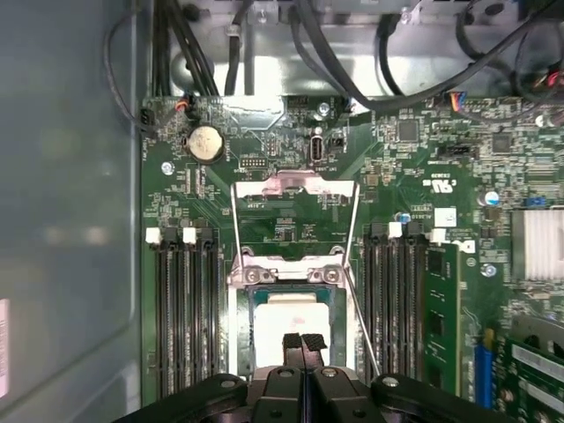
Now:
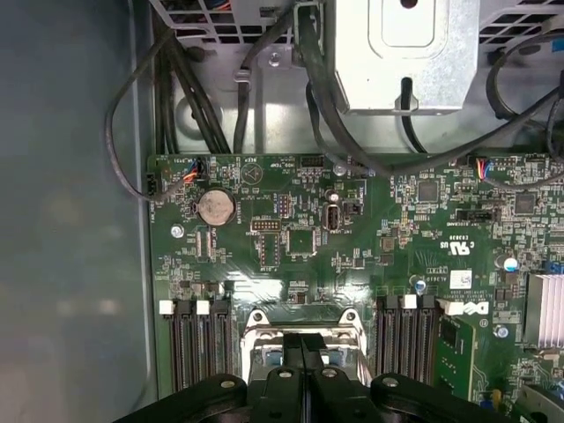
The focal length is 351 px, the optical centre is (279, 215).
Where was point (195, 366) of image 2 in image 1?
[180, 306]
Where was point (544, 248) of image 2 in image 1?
[524, 186]
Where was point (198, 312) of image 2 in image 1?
[185, 241]
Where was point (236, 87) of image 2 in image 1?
[228, 42]
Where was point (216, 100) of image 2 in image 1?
[209, 55]
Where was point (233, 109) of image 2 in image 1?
[224, 63]
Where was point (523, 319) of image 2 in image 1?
[510, 258]
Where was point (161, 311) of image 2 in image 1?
[148, 240]
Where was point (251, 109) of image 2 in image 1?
[241, 63]
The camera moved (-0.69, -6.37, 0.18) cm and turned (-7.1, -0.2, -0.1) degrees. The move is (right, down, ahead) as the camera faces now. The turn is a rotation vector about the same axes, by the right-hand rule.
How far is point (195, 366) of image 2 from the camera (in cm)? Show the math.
Match in image 1: (180, 306)
Lens distortion: small
Without the rotation = (180, 306) rotated by (7.1, 0.2, 0.1) degrees = (184, 261)
Parallax in y = 261 - 366 = -105 px
Pixels from centre = 261 - 215 = 46 px
Depth = (focal length * move down - pixels from centre * move ahead) / parallax = (351 * (-6.37) - 46 * 0.18) / (-105) = (-2235.87 - 8.28) / (-105) = -2244.15 / (-105) = 21.4 cm
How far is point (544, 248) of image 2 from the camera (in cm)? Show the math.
Match in image 1: (524, 186)
Lens distortion: small
Without the rotation = (524, 186) rotated by (7.1, 0.2, 0.1) degrees = (530, 142)
Parallax in y = 142 - 248 = -106 px
Pixels from centre = 142 - 215 = -73 px
Depth = (focal length * move down - pixels from centre * move ahead) / parallax = (351 * (-6.37) - (-73) * 0.18) / (-106) = (-2235.87 - (-13.14)) / (-106) = -2222.73 / (-106) = 21.0 cm
